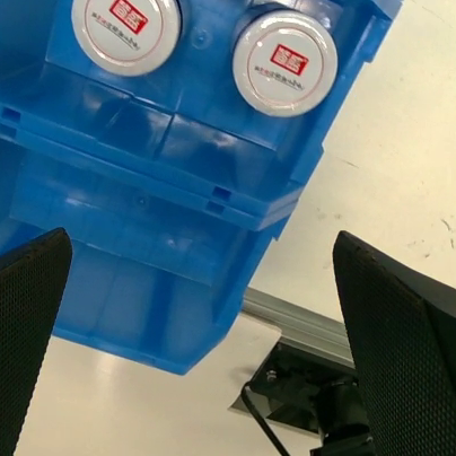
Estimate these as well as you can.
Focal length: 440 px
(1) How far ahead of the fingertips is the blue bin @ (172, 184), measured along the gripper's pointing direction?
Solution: about 3.8 inches
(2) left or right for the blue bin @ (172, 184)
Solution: left
